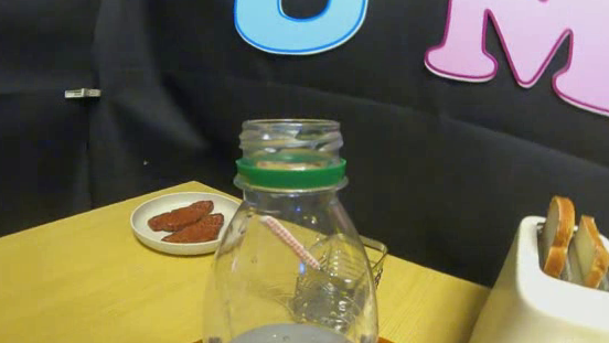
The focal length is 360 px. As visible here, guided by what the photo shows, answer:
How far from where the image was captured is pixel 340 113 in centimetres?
61.5

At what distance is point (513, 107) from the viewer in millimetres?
462

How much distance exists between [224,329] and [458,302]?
418mm

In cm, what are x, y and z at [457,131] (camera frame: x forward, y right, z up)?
(51.7, 23.3, 7.3)

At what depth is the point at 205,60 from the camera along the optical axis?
758mm

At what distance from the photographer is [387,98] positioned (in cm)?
56.5

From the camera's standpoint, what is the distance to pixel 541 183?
1.505 feet

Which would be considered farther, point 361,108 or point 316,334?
point 361,108

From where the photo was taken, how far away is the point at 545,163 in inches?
17.73

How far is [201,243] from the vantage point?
514mm

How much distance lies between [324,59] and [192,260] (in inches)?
17.31

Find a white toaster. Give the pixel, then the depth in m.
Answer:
(549,322), 0.186 m

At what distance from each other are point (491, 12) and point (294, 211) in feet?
1.748

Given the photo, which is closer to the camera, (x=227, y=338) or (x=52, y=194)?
(x=227, y=338)

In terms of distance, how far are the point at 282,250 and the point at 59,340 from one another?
360 millimetres

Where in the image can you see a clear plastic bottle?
[290,306]

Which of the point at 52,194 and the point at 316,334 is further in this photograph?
the point at 52,194

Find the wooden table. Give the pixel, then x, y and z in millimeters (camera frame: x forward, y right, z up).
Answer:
(20,306), at (311, -351, -182)

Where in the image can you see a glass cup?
(351, 278)

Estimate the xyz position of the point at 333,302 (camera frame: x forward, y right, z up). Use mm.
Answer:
(95, 8, -42)

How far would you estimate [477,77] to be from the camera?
48.0 centimetres
